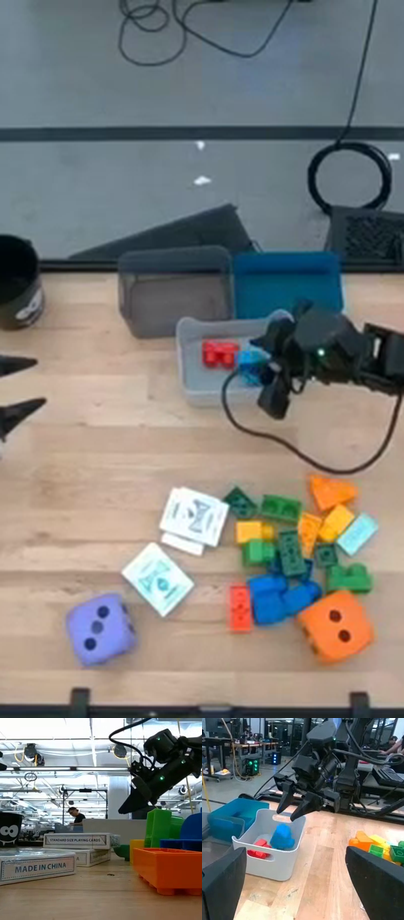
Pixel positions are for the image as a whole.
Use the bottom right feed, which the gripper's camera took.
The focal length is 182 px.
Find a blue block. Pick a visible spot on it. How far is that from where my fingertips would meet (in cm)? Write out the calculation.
Where the fingertips would meet: pixel (294, 852), depth ≈ 11.0 cm
Blue block: pixel (281, 837), depth ≈ 43.6 cm
Forward = object depth - fingertip depth = 43.6 - 11.0 = 32.6 cm
Right of the fingertips ≈ -0.1 cm
Down from the fingertips ≈ 2.0 cm
Total distance = √(forward² + right² + down²) = √(32.6² + (-0.1)² + 2.0²) = 32.7 cm
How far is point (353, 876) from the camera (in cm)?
9.7
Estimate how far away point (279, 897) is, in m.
0.346
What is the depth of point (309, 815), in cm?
71.8
